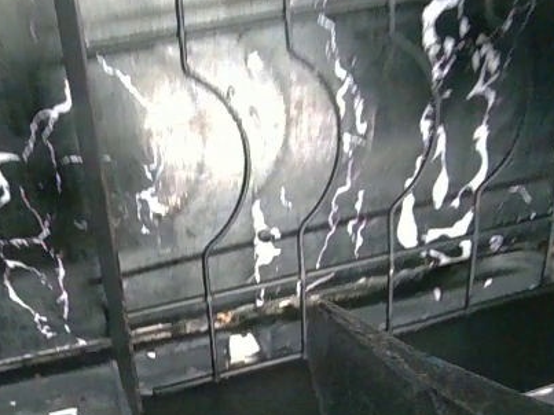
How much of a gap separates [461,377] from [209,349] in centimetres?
15.8

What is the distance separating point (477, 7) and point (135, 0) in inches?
5.12

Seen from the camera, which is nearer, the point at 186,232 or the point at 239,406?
the point at 186,232

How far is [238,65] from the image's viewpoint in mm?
213

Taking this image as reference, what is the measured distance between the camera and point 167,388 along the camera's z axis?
242 millimetres

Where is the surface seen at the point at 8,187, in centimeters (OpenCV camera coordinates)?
(-9.2, -0.7, 19.2)

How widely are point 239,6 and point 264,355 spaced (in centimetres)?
14.1

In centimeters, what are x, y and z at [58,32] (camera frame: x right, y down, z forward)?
(-7.0, -5.7, 18.5)

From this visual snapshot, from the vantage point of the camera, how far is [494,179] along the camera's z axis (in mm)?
274

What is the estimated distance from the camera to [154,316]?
23.0cm

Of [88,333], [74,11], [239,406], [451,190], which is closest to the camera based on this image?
[74,11]

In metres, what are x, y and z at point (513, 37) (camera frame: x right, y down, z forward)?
(0.089, -0.065, 0.255)

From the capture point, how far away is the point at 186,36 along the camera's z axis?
0.202m

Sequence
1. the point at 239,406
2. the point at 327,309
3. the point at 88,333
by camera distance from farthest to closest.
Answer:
the point at 239,406 → the point at 88,333 → the point at 327,309

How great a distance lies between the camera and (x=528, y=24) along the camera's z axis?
25.6 centimetres

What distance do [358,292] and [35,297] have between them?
13.6 centimetres

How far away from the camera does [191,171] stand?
218mm

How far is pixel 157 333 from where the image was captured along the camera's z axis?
23.2 cm

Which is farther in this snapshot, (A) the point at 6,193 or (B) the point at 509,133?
(B) the point at 509,133

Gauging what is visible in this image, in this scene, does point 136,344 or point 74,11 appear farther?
point 136,344

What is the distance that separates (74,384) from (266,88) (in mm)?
136

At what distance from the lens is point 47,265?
206 mm

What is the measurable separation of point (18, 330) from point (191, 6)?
0.132 metres
